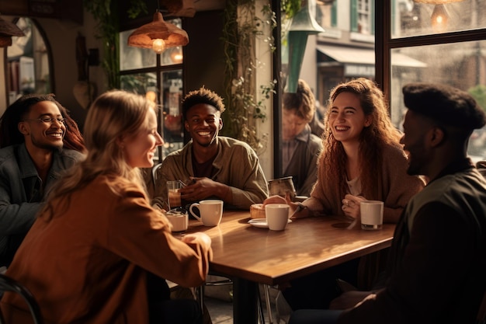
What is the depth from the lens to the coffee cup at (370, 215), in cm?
222.1
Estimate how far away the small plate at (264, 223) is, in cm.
235.4
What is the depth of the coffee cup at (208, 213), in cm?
235.7
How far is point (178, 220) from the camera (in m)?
2.246
